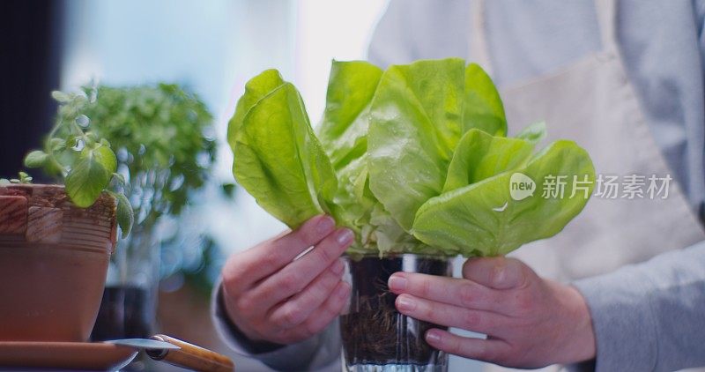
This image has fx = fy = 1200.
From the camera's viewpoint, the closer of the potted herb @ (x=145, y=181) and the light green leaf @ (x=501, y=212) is the light green leaf.
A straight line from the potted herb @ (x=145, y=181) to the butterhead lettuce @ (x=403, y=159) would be 50.3 cm long.
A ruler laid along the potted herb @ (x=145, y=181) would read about 26.5 cm.
